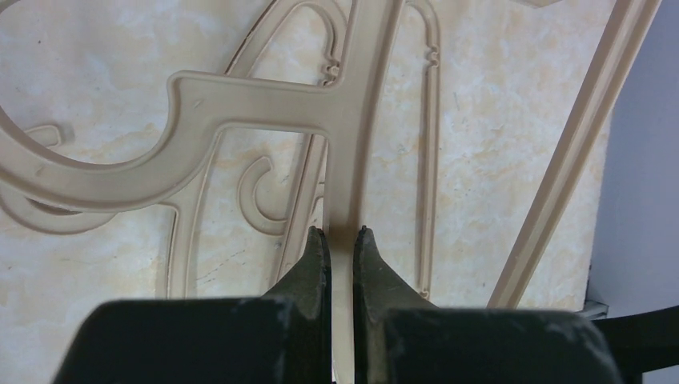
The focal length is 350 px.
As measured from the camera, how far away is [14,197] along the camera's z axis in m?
0.240

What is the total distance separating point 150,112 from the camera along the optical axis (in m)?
0.272

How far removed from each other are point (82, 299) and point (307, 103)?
261 millimetres

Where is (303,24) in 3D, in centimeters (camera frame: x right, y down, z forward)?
(-3.9, -15.7, 32.2)

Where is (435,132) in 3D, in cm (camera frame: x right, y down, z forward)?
(10.8, -7.1, 41.1)

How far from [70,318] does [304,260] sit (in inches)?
10.53

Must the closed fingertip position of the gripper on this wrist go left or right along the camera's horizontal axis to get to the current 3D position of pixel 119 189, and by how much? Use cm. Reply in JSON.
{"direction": "left", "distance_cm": 9.5}

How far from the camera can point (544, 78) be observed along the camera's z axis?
0.497 metres

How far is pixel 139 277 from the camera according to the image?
0.283 metres

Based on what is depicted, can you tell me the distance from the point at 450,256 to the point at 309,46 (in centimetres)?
30.6

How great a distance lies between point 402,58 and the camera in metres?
0.377

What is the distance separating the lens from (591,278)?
69.2 cm

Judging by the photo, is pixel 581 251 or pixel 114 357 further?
pixel 581 251

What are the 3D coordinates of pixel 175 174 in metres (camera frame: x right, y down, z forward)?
(-0.073, -0.007, 0.149)

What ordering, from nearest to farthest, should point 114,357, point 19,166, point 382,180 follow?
point 114,357 → point 19,166 → point 382,180

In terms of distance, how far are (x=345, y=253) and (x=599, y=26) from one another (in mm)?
641

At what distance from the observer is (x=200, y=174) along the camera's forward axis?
0.962ft

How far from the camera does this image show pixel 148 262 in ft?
0.935

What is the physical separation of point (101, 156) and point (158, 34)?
0.104 meters

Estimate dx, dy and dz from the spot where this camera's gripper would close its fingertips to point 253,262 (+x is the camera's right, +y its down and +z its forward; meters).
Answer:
(-0.087, 0.047, 0.178)

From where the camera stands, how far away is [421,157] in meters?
0.408

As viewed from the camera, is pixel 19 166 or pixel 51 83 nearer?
pixel 19 166

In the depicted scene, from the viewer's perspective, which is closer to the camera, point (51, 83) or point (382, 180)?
point (51, 83)

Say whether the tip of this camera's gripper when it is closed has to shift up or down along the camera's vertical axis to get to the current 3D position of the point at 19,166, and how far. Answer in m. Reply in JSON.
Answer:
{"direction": "up", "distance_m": 0.029}

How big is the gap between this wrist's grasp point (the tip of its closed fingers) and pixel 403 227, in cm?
26.8

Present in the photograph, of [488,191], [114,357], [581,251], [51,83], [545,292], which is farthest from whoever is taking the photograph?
[581,251]

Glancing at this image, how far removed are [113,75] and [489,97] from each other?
0.411m
